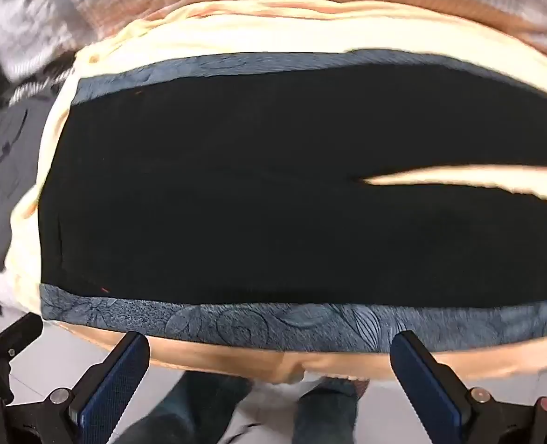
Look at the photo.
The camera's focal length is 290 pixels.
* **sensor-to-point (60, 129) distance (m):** 0.333
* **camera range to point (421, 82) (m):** 0.251
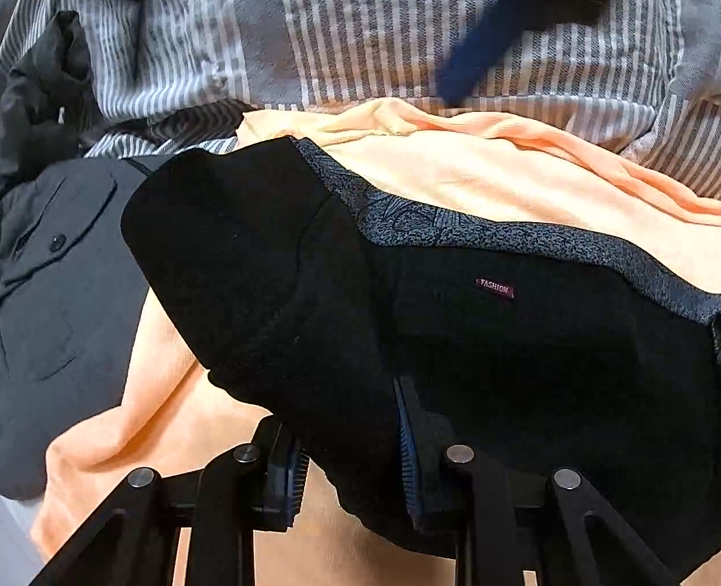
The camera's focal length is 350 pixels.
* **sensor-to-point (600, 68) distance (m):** 0.198
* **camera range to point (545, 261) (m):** 0.177
